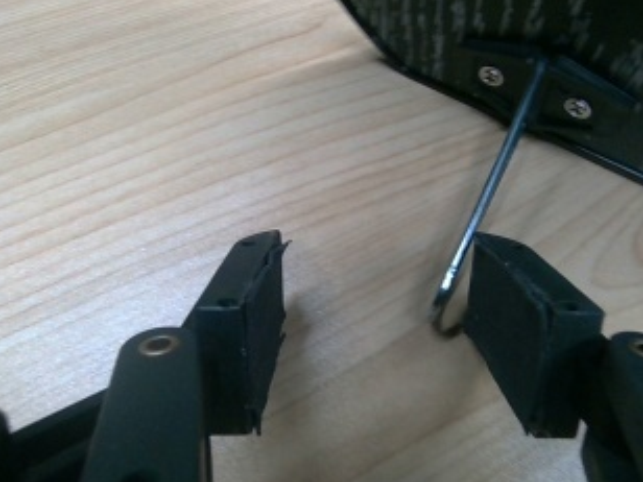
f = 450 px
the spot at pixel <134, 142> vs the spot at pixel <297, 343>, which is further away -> the spot at pixel <134, 142>
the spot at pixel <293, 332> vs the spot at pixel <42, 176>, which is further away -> the spot at pixel <42, 176>
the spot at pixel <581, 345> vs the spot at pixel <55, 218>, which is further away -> the spot at pixel <55, 218>
